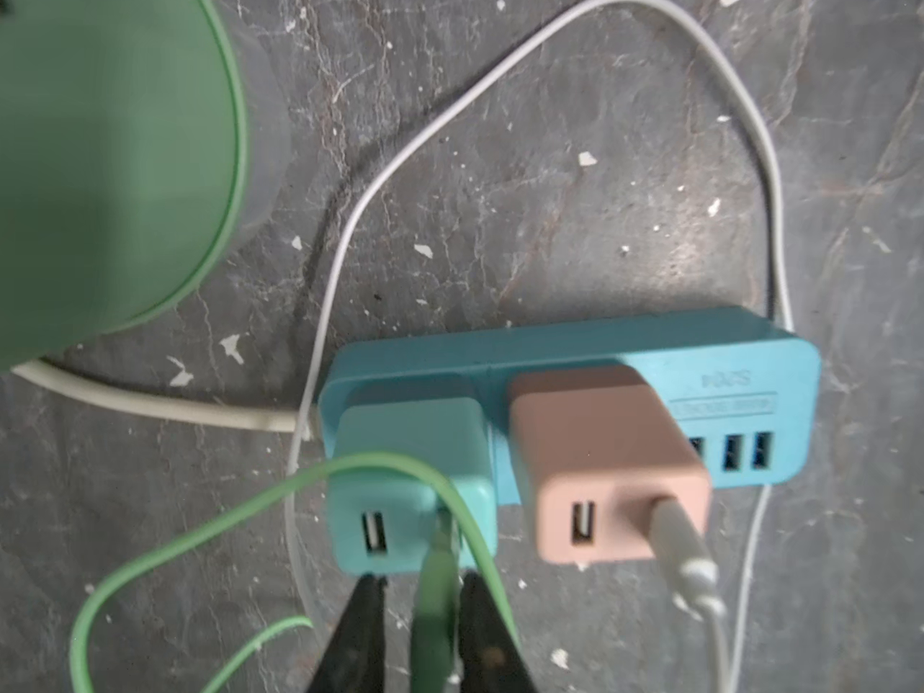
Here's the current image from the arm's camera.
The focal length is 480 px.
Range to the teal adapter at (407, 431)? No need to be exact. Use a full sentence.
Seen from the camera, the teal adapter at (407, 431) lies at a depth of 127 mm.
In the wrist view, how should the gripper be shifted to sit in line with the pink adapter at (600, 462)? No need to be exact. Use a full sentence.
Aiming the tool tip at the pink adapter at (600, 462) without moving forward requires 39 mm to the right and 11 mm up.
How far should the hand move laterally to line up with the teal adapter at (407, 431)? No need to be exact. Use a full sentence.
The lateral shift required before the jaws line up with the teal adapter at (407, 431) is 6 mm to the left.
Report the teal adapter at (407, 431)'s offset above or below the gripper's aim line in the tool frame. No need to be exact. Use a full sentence.
In the end effector frame, the vertical misalignment between the approach axis and the teal adapter at (407, 431) is 7 mm up.
How far into the scene is the pink adapter at (600, 462), counting from the camera? No need to be exact. Use a full sentence.
The pink adapter at (600, 462) is at a depth of 111 mm.
